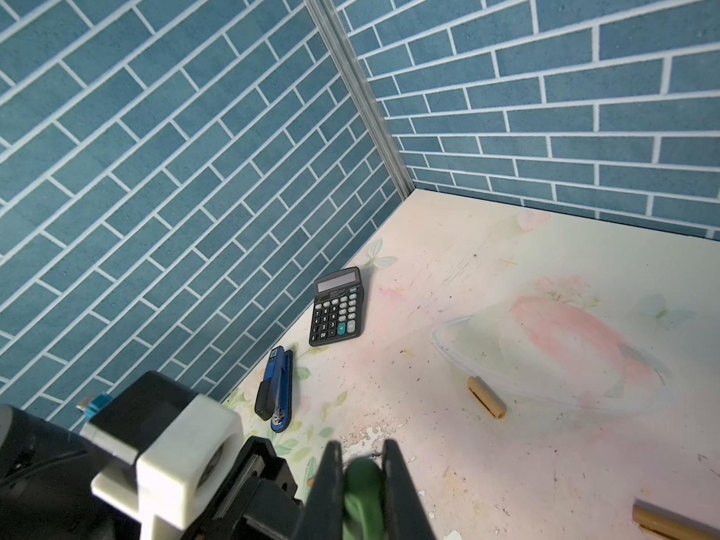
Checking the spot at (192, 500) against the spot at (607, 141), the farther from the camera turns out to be the spot at (607, 141).
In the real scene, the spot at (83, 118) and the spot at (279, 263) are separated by 38 cm, point to point.
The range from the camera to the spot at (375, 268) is 67 cm.
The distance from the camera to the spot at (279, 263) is 70 cm.
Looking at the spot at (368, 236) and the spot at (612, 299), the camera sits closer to the spot at (612, 299).
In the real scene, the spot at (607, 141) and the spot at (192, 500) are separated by 53 cm, point to point.
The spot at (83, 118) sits 46 cm from the camera.
